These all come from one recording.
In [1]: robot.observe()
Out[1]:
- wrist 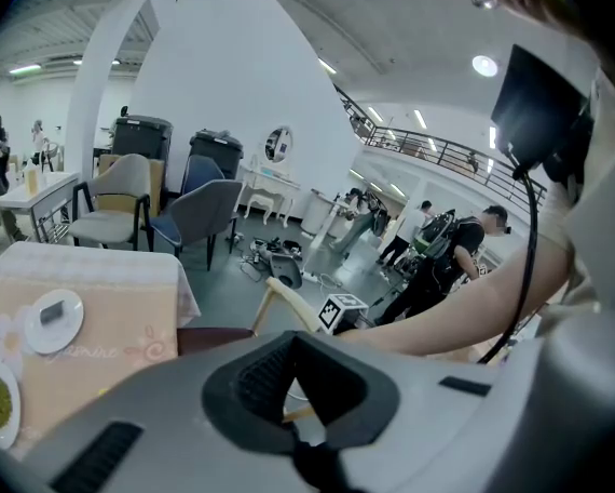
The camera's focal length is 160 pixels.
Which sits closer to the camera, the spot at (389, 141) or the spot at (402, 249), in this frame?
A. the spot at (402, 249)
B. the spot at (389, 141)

A

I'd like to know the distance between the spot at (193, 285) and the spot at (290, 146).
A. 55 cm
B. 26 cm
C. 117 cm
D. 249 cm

D

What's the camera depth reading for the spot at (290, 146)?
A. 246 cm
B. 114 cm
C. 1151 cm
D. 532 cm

A

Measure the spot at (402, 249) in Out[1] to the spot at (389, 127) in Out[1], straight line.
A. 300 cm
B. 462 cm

B

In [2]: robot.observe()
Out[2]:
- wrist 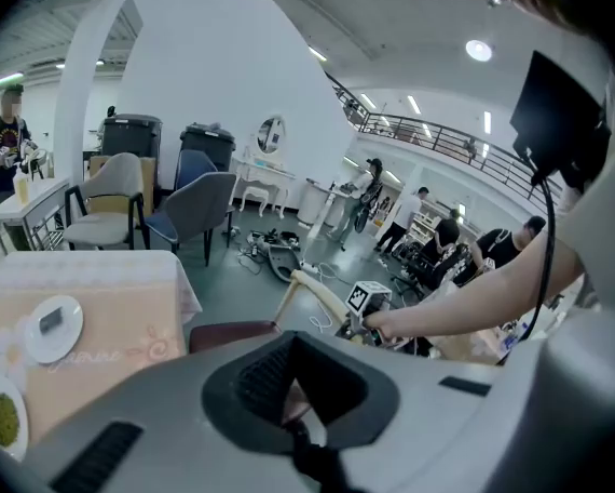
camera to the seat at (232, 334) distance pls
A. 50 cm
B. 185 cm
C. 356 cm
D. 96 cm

A

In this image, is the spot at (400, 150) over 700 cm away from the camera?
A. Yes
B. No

B

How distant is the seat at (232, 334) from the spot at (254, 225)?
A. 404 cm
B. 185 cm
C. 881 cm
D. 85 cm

B

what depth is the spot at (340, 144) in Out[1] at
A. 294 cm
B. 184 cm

A

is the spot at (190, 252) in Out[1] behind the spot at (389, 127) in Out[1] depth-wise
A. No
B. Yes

A

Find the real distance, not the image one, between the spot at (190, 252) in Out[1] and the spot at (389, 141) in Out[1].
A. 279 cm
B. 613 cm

B

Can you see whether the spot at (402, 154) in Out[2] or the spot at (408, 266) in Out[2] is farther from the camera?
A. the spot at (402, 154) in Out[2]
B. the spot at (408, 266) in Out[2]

A

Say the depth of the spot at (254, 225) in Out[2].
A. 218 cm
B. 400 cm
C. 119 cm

A

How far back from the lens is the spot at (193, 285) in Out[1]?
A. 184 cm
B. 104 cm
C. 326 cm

B

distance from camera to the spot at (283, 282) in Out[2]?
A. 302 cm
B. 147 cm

B

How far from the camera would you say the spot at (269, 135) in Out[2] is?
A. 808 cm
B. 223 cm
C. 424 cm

B

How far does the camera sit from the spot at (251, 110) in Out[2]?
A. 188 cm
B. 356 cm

A

